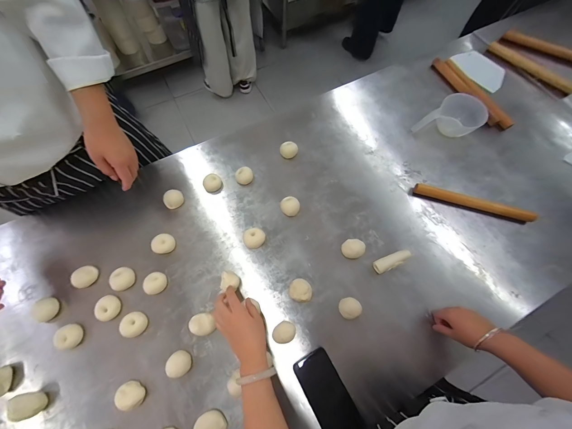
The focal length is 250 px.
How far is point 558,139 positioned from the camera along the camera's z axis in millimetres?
738

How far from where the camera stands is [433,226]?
647 mm

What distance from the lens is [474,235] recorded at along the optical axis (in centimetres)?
63.2

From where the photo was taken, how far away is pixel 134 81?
173.6 centimetres

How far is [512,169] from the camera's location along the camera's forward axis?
0.712 meters

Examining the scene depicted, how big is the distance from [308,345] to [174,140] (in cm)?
161.4

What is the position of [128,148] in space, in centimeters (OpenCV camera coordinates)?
(-33.9, -14.3, 53.8)

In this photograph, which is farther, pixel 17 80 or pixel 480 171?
pixel 480 171

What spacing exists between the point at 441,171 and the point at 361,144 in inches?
9.26

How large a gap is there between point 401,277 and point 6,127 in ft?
2.677

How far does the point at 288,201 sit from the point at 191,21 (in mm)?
1234

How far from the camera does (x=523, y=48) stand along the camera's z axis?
837mm

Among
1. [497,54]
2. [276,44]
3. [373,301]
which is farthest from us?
[276,44]

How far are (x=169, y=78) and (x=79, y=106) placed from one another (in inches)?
62.16

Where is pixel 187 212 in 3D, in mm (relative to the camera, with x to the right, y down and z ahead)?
(-257, -6, 654)

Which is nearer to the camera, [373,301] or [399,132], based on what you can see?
[373,301]

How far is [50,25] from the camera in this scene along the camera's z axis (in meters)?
0.408

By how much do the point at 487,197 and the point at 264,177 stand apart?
0.592 metres

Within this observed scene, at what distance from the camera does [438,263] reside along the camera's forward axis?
632 millimetres

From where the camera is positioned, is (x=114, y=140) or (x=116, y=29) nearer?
(x=114, y=140)

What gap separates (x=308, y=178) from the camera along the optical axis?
0.695 metres

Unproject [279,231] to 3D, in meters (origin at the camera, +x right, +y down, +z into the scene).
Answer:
(-0.017, 0.042, 0.637)

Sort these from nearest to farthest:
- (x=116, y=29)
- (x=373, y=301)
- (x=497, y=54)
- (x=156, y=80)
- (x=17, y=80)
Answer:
1. (x=17, y=80)
2. (x=373, y=301)
3. (x=497, y=54)
4. (x=116, y=29)
5. (x=156, y=80)
